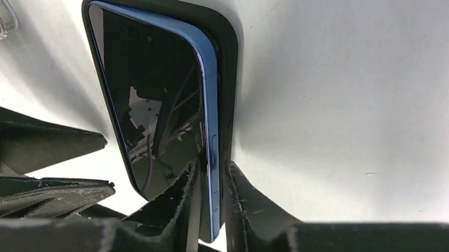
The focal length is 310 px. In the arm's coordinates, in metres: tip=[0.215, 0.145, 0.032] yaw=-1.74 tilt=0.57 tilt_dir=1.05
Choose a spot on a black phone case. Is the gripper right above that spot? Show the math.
Black phone case: at (206, 19)
Spot straight below the gripper: (213, 163)
Gap right in the picture ≈ -0.006 m
Gap up in the picture ≈ 0.067 m
Picture right, in the arm's axes = (cos(yaw), sin(yaw)) = (cos(-1.74), sin(-1.74)) = (-0.168, -0.986)
Picture up, in the arm's axes = (-sin(yaw), cos(yaw)) = (0.986, -0.168)
Move = gap right * picture right + gap up * picture up = -0.006 * (-0.168, -0.986) + 0.067 * (0.986, -0.168) = (0.067, -0.005) m
Goal = tip + move = (0.215, 0.145) + (0.067, -0.005) = (0.282, 0.140) m
Distance to move = sqrt(0.067^2 + (-0.005)^2) = 0.067 m
Lined up (within 0.02 m)? 0.067 >= 0.02, so no
